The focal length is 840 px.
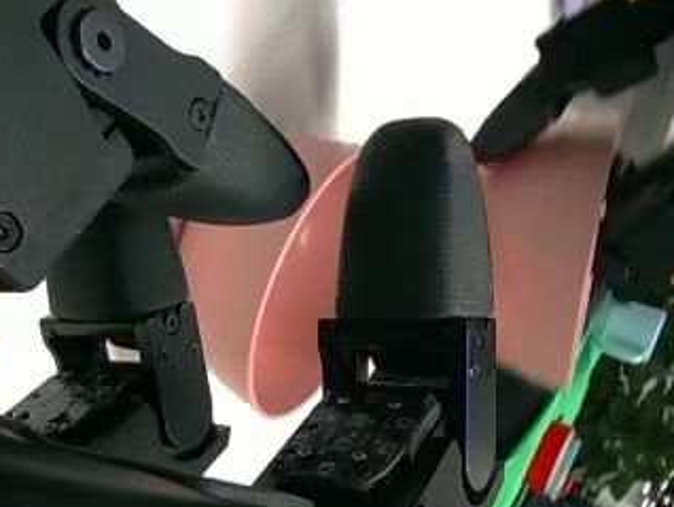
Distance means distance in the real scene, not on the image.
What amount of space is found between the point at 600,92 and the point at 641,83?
0.015m

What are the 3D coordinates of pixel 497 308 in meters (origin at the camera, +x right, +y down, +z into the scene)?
(0.066, 0.023, 0.340)

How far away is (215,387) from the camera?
0.424 m

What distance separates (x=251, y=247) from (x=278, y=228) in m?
0.015

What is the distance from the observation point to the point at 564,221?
32.0cm

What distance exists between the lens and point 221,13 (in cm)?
32.2

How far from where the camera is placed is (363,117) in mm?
481

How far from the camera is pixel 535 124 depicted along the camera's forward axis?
325 mm

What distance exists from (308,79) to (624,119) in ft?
0.483

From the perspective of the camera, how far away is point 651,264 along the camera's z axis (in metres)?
0.310

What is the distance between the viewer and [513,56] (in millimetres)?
707

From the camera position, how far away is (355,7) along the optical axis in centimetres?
42.2

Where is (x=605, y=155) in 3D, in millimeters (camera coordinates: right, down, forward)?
(104, -38, 323)

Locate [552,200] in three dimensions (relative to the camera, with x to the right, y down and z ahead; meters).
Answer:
(0.084, -0.020, 0.325)

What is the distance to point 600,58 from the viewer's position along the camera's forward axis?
0.313 meters
